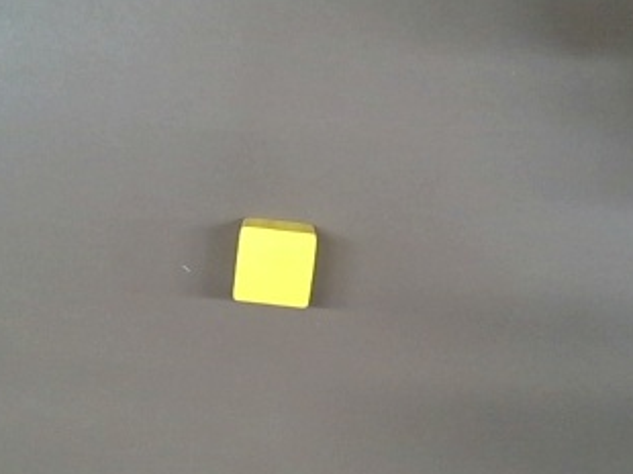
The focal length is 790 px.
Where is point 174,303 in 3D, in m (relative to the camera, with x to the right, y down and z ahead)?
(-0.102, 0.047, 0.562)

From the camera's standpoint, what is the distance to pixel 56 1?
1.727 feet

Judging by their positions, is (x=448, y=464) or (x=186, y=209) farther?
(x=448, y=464)

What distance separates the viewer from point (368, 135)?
549mm

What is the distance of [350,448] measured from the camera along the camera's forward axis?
584mm

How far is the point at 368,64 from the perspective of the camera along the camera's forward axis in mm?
541

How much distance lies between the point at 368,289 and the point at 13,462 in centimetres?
29.3

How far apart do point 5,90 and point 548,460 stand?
1.546 feet

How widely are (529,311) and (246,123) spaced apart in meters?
0.241

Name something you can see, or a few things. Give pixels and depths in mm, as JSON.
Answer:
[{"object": "block", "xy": [276, 264], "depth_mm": 507}]

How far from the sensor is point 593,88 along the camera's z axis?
0.550 metres

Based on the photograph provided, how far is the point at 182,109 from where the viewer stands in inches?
21.29

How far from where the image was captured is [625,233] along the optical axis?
0.566 meters

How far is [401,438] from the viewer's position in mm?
584

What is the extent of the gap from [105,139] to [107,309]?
12.1 cm

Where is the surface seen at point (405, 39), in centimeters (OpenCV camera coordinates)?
(6.0, -13.4, 54.0)

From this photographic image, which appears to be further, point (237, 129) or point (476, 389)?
point (476, 389)
